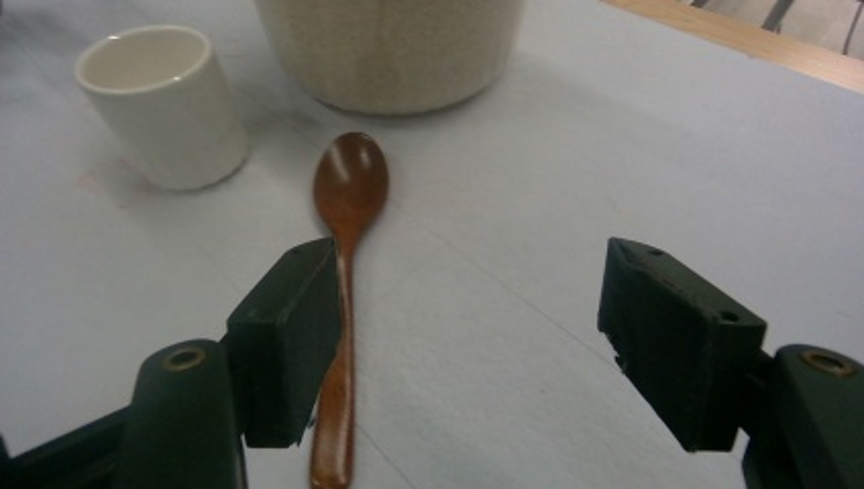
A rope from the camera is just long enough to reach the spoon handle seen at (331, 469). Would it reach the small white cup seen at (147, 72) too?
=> No.
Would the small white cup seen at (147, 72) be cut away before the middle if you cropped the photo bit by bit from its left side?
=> Yes.
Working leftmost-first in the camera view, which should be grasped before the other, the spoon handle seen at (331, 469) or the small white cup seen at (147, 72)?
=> The small white cup.
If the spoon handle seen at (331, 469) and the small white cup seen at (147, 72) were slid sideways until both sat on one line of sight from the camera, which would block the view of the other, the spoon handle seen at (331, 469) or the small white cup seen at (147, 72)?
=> The spoon handle.
